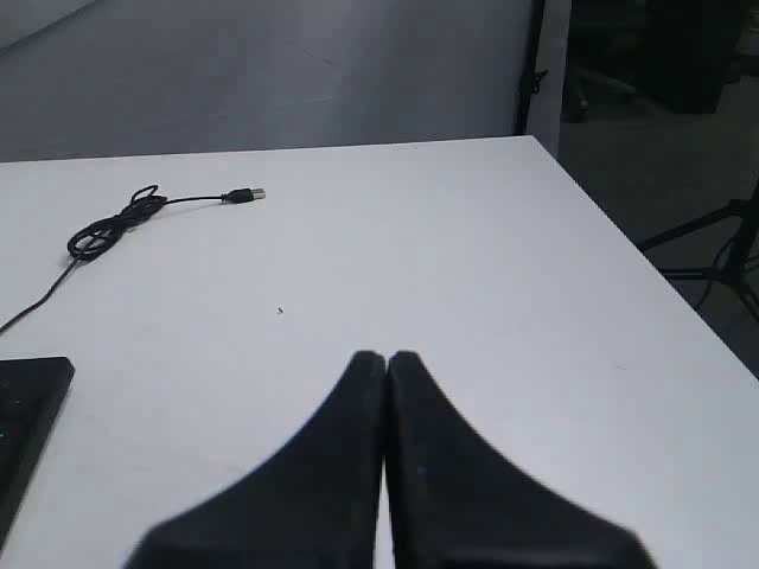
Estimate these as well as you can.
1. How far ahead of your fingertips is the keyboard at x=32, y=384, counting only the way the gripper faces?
7.2 in
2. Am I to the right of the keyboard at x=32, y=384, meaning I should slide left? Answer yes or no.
yes
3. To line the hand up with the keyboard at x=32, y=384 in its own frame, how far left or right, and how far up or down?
left 7.5 in / down 4.1 in
